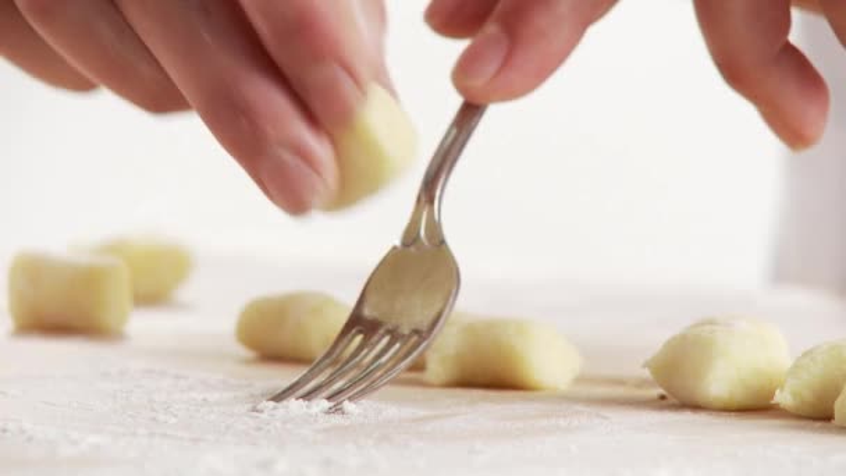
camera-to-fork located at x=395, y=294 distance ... 61.0 cm.
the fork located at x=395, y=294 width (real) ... 2.5 cm.
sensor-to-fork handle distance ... 59.9 cm.
